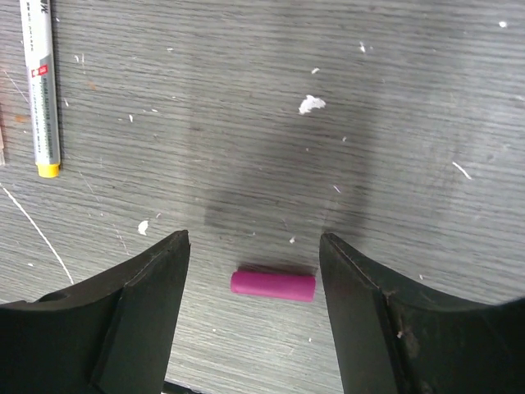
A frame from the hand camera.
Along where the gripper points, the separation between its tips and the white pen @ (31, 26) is 2.3 inches.
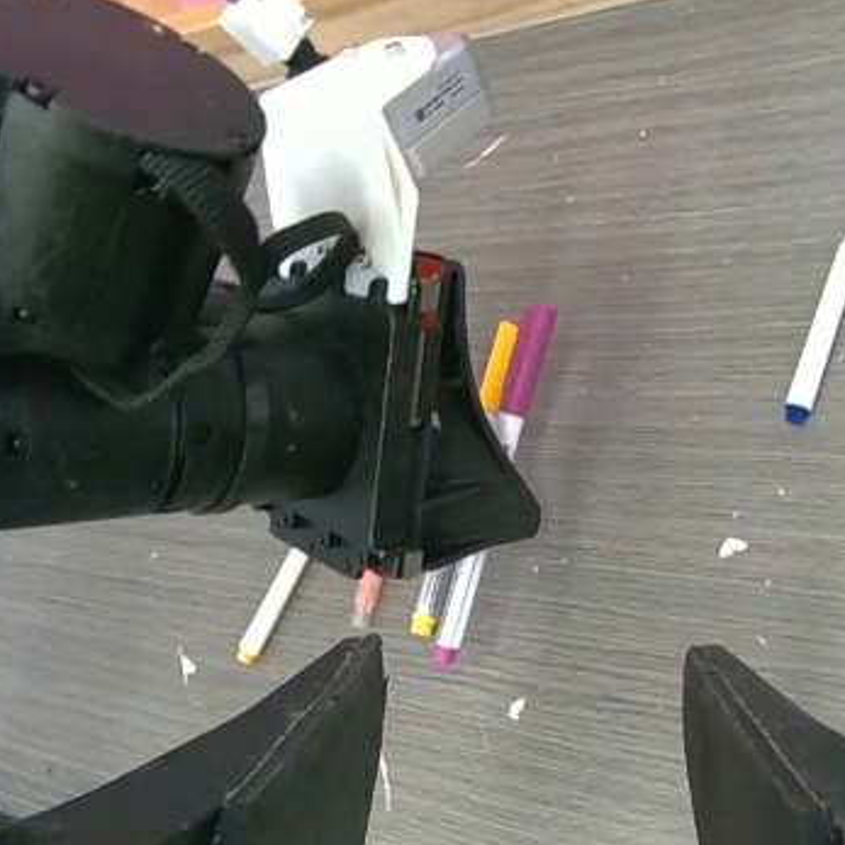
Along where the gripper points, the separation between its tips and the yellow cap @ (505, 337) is 10.1 inches.
